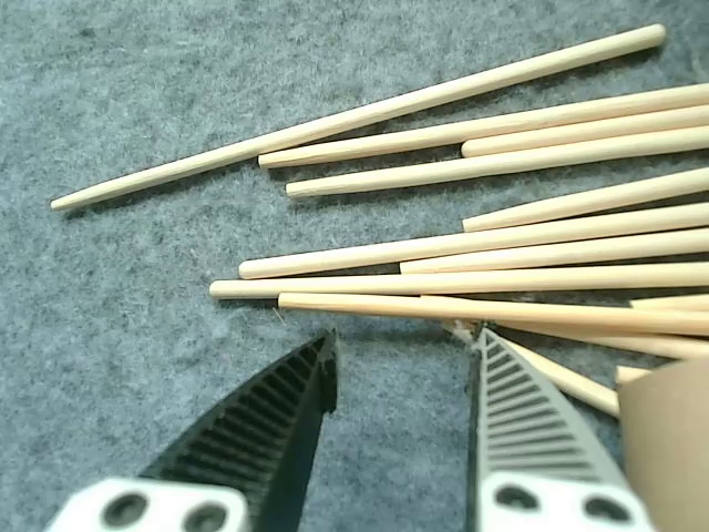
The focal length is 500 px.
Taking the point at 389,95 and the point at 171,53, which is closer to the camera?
the point at 389,95

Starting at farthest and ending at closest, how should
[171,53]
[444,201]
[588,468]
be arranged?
[171,53], [444,201], [588,468]

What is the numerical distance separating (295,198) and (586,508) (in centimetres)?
11.2

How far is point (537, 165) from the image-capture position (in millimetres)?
134

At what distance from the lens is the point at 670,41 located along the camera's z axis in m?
0.135

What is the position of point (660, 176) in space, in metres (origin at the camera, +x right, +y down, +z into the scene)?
(0.080, -0.023, 0.131)

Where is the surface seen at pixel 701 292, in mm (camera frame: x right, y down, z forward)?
(86, 7, 124)

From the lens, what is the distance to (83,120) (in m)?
0.176

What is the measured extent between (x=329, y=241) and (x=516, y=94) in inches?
2.66

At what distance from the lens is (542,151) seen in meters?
0.134

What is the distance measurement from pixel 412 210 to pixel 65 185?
0.397 feet

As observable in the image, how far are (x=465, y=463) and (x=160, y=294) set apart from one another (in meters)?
0.104

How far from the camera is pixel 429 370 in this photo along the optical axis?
138 mm

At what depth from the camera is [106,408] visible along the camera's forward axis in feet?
0.517

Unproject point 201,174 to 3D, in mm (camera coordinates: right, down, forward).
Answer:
(-49, -29, 162)

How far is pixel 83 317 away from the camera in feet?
0.540

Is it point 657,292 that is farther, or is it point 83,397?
point 83,397

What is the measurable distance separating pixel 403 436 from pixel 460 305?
1.55 inches

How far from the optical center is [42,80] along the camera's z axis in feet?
0.602

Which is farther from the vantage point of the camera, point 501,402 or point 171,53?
point 171,53

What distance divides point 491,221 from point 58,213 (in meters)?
0.144

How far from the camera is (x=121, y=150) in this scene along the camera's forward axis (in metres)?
0.171

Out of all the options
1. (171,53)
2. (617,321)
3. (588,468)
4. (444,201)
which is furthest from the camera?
(171,53)
